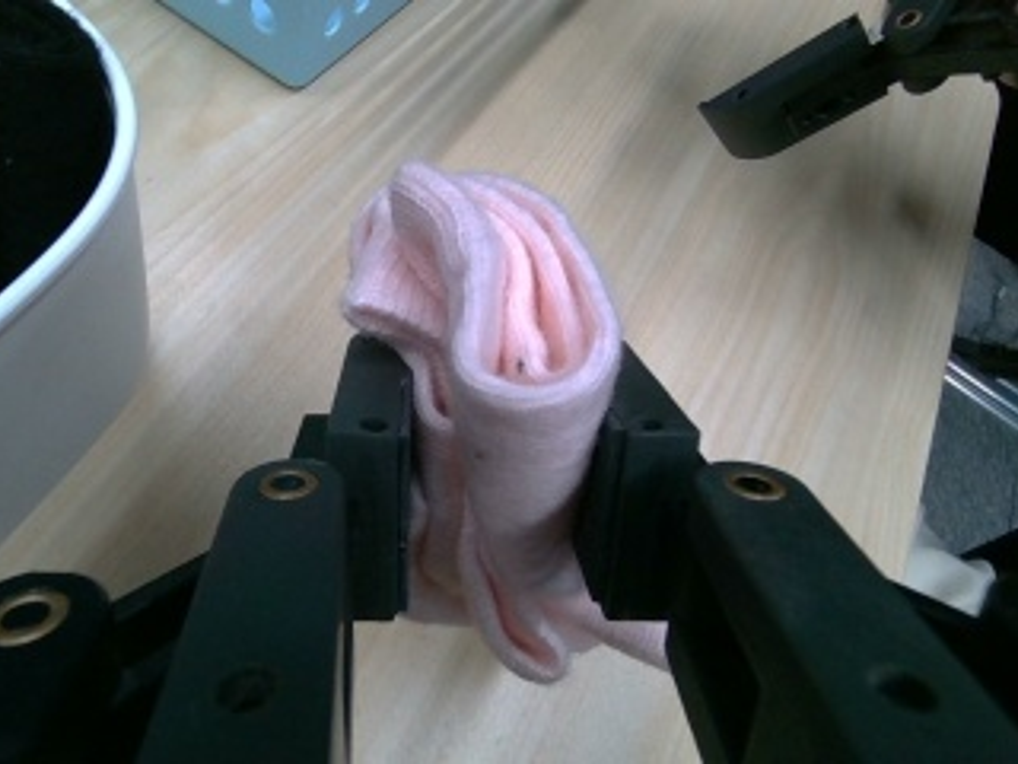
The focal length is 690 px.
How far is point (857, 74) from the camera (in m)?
0.167
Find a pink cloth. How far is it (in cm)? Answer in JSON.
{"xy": [475, 291], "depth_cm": 8.3}
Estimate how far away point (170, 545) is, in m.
0.153
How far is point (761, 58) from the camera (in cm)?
29.0
